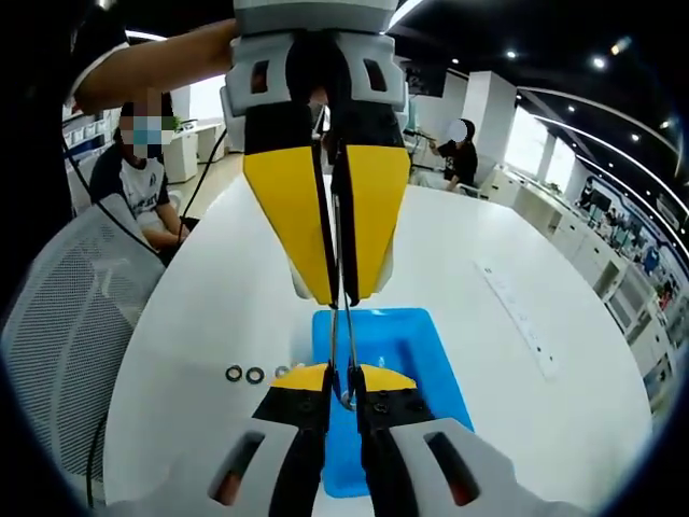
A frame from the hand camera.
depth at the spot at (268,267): 33 cm
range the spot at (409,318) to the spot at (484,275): 26 cm
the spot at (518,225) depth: 69 cm
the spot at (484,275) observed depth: 39 cm
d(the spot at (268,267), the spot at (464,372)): 31 cm
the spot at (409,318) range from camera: 23 cm
